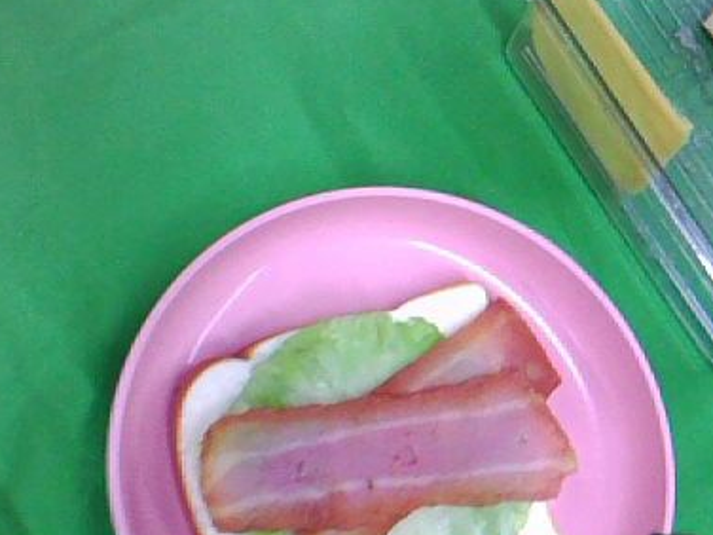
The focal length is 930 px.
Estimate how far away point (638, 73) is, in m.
0.337
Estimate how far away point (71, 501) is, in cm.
34.0
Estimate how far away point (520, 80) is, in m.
0.414
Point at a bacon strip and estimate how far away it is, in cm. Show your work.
Location: (480, 441)
Edges: (201, 482), (560, 429)
Apparent size = sqrt((560 - 201)**2 + (482 - 429)**2) = 363 px
Real size ~ 13.2 cm
Distance from the camera = focal length * real size / apparent size = 930 * 13.2 / 363 = 33.8 cm
